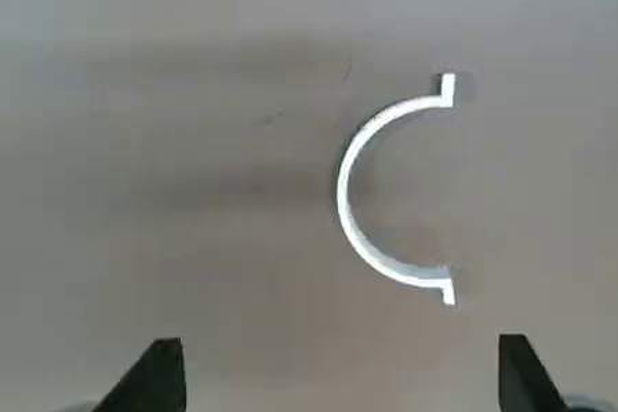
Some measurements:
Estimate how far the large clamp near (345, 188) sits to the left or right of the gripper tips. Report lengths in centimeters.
1.7 centimetres left
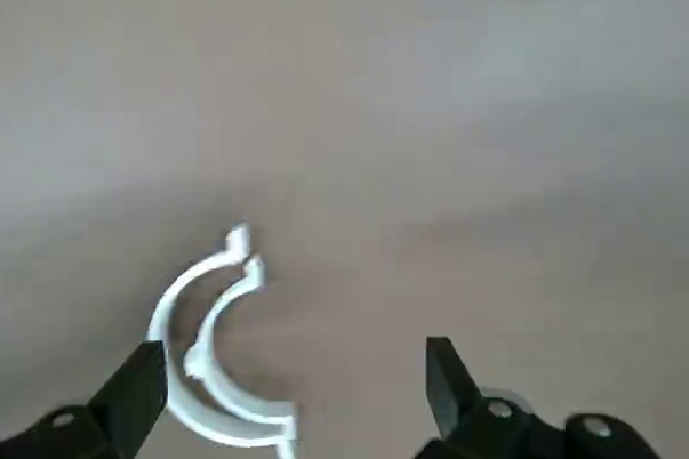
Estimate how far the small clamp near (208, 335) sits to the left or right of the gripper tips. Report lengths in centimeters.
9.4 centimetres left
